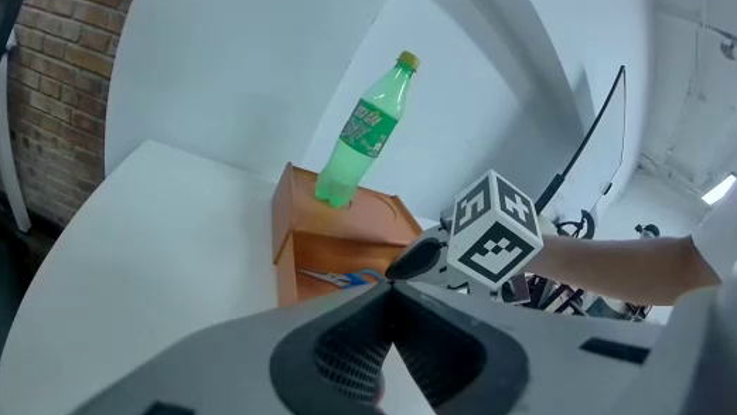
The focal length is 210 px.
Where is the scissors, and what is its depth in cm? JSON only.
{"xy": [341, 279], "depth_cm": 27.6}
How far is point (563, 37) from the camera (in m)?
0.517
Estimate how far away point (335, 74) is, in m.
0.349
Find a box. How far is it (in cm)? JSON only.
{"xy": [316, 237], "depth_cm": 25.6}
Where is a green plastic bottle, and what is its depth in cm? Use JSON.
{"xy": [369, 128], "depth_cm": 26.5}
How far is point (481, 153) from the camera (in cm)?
87.5
